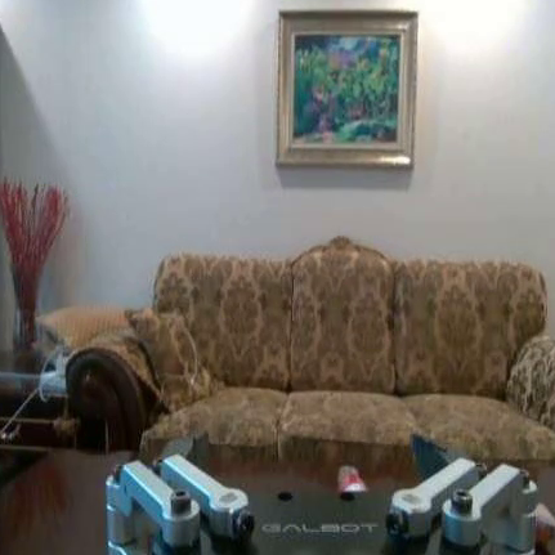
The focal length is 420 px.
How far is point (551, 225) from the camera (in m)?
2.372
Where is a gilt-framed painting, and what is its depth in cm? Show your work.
Pixel: (345, 89)
Edges: (277, 88), (416, 89)
Span in the image = sqrt((416 - 277)^2 + (89 - 88)^2) = 139 px
Real span: about 79.8 cm
Distance = focal length * real span / span in the image = 420 * 79.8 / 139 = 241.1 cm
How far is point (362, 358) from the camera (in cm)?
213.0
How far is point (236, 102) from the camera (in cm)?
247.6
